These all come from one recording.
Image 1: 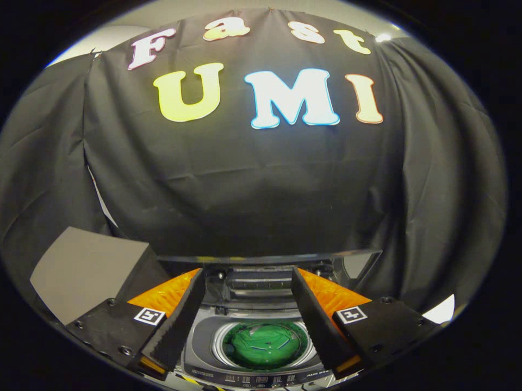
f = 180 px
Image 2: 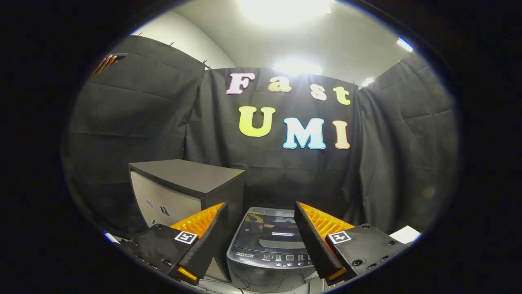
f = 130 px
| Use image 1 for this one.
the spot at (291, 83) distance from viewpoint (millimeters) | 565 |
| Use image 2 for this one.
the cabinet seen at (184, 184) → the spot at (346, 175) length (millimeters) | 1260 |
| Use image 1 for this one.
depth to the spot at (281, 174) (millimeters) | 732 |
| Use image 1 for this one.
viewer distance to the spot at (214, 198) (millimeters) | 783 |
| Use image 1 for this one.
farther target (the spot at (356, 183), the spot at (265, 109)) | spot at (356, 183) |
